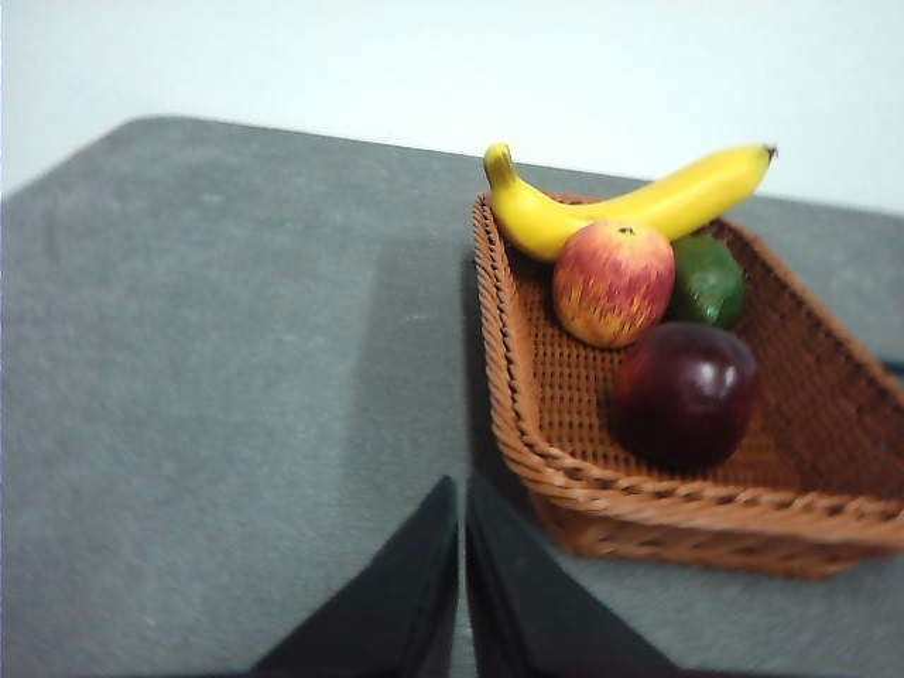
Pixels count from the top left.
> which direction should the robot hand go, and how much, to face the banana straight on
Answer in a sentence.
Pointing the fingers straight at the banana calls for a shift of 0.139m to the right and 0.008m up.
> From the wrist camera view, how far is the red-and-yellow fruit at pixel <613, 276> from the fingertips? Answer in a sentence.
The straight-line distance between the gripper tips and the red-and-yellow fruit at pixel <613, 276> is 0.250m.
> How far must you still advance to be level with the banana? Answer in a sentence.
Counting only the direction the gripper points, the banana is ahead of the jaw tips by 0.314m.
